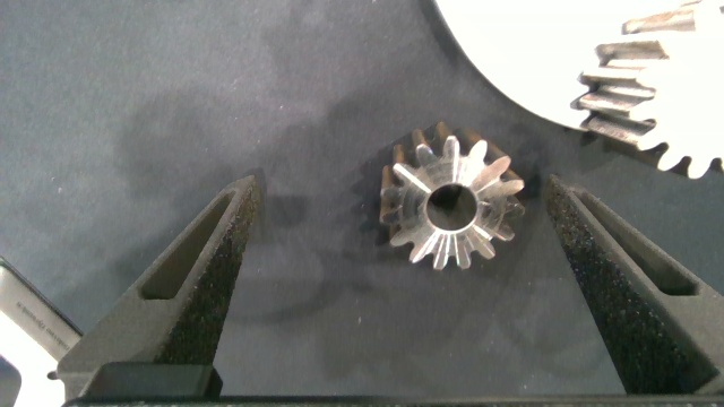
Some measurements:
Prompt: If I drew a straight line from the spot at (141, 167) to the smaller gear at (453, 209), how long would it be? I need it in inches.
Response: 4.4in

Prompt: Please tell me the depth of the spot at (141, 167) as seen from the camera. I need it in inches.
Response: 5.3in

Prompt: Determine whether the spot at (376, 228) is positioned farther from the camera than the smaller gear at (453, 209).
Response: yes

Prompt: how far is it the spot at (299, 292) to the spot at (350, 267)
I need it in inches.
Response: 1.0in

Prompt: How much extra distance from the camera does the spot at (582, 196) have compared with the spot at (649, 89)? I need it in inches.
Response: 0.9in

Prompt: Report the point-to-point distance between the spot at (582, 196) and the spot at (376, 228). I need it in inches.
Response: 2.7in

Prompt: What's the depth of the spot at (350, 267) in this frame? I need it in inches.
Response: 5.7in

